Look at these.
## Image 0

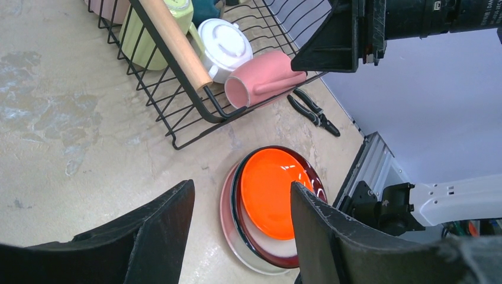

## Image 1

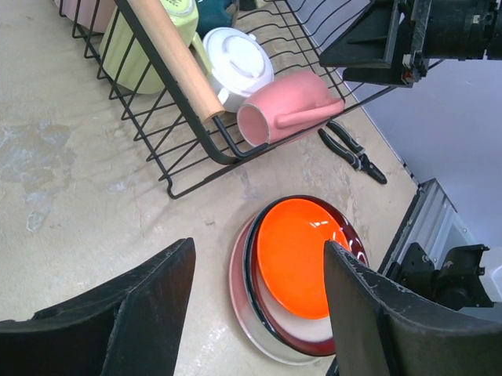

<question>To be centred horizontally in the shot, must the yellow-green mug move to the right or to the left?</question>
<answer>right</answer>
